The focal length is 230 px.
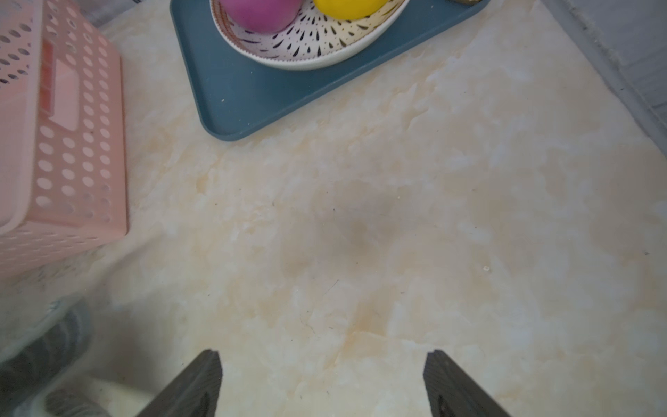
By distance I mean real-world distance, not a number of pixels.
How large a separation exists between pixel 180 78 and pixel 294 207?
205mm

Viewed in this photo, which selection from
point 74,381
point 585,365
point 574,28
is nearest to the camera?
point 585,365

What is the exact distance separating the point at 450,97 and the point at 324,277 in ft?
0.60

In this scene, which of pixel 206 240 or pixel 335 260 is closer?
pixel 335 260

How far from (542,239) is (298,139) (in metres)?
0.21

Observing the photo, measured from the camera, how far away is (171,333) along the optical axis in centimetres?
21.1

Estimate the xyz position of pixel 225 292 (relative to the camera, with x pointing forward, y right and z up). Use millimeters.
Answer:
(209, -93, -64)

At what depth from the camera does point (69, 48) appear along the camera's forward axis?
0.23 metres

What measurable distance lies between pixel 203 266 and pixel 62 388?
0.571 feet

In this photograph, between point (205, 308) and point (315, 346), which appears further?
point (205, 308)

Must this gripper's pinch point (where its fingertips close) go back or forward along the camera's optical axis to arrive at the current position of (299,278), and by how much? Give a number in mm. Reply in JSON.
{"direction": "forward", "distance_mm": 104}

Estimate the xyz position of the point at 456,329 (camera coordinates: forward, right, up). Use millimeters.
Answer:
(170, 92, -77)

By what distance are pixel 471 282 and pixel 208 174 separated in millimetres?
252

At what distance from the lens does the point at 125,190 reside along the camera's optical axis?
25.2 cm

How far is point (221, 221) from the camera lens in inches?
8.82

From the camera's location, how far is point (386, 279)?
0.19 m

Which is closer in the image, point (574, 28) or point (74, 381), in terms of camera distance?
point (574, 28)

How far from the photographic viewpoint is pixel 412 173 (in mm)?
198

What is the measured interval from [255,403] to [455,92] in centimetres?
29.5

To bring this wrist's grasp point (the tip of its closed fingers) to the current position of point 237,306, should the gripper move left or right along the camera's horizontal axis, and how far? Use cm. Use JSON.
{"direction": "left", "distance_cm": 8.2}

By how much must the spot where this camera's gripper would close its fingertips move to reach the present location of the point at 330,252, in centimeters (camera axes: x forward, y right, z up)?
(10.4, -0.1, 2.2)

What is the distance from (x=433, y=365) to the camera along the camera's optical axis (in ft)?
0.28

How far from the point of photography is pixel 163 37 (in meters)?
0.29

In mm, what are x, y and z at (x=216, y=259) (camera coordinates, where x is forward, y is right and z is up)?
(217, -105, -38)

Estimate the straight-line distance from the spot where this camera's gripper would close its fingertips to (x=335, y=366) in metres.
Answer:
0.10

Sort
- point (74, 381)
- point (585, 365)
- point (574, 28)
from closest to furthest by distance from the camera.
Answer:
1. point (585, 365)
2. point (574, 28)
3. point (74, 381)

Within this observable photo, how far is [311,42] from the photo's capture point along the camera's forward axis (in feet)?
0.73
